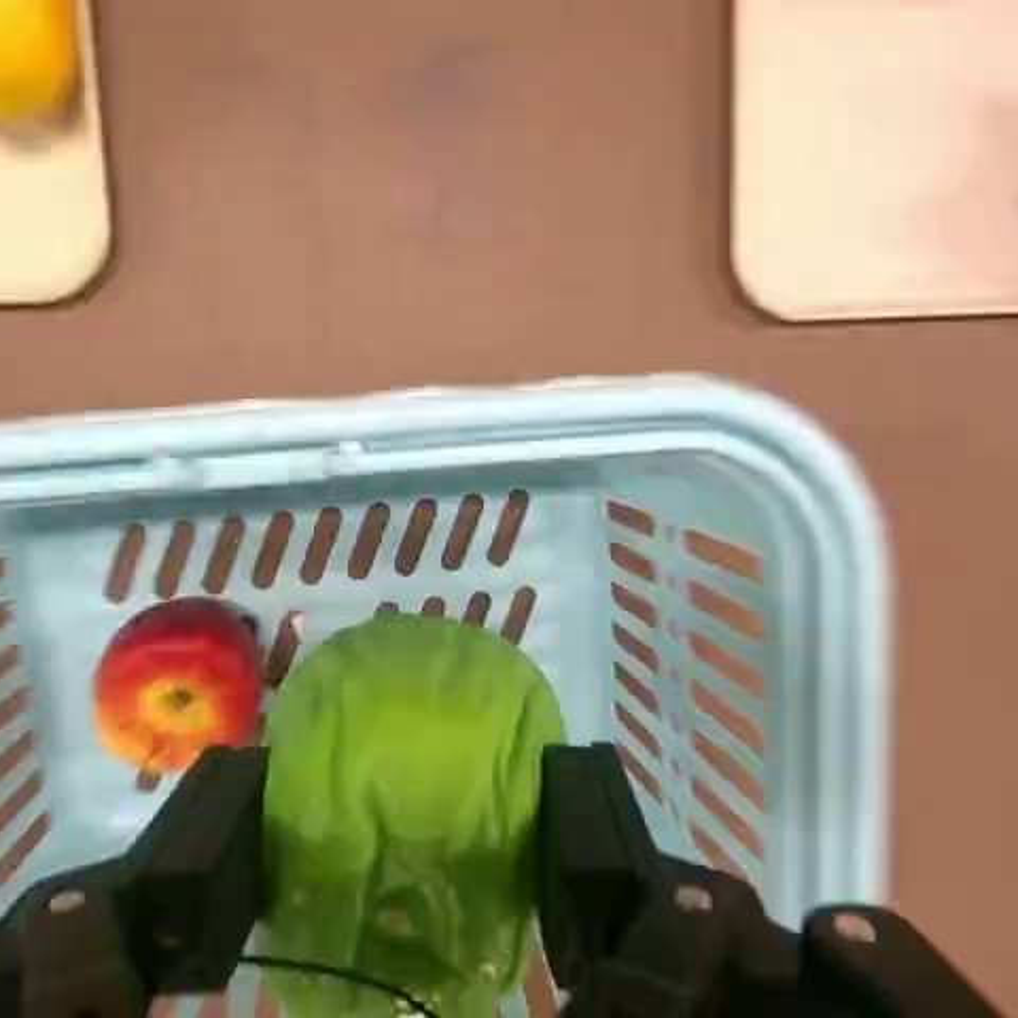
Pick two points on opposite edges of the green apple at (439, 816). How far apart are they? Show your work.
Actual size: about 4.3 cm
Edges: (263, 789), (535, 831)
Size in pixels = sqrt((535 - 263)^2 + (831 - 789)^2) = 275 px
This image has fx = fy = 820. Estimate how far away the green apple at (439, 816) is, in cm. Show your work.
Depth = focal length * actual size / size in pixels = 820 * 4.3 / 275 = 12.8 cm
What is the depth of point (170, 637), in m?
0.322
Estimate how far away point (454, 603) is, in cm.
38.7
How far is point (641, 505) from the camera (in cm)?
32.8
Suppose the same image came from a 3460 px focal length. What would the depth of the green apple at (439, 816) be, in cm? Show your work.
Depth = focal length * actual size / size in pixels = 3460 * 4.3 / 275 = 54.1 cm
